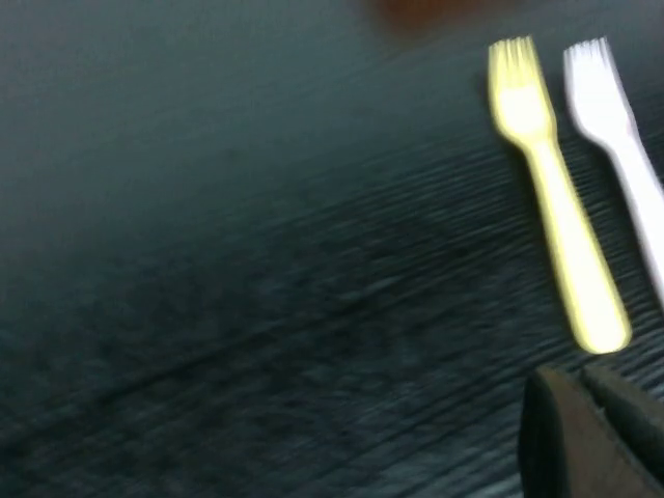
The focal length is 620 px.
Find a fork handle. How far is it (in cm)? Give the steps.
Pixel: (591, 298)
Opposite edges: (539, 142), (609, 351)
Size in pixels = √((609 - 539)² + (351 - 142)²) = 220 px
Physical size ≈ 11.4 cm
Depth = focal length × physical size / size in pixels = 620 × 11.4 / 220 = 32.1 cm
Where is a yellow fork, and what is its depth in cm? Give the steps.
Pixel: (522, 109)
Opposite edges: (499, 42), (607, 352)
Size in pixels = √((607 - 499)² + (352 - 42)²) = 328 px
Physical size ≈ 17.6 cm
Depth = focal length × physical size / size in pixels = 620 × 17.6 / 328 = 33.3 cm
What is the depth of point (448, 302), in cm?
30.9
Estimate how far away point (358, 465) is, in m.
0.286
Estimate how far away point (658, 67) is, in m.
0.365
